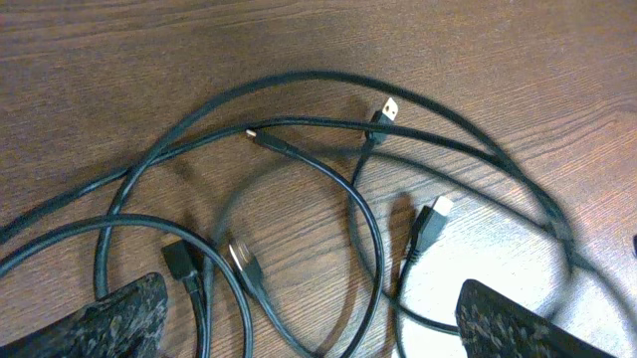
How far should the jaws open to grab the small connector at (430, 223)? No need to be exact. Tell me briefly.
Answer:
About 2cm.
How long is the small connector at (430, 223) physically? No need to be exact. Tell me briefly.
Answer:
I'd say 5cm.
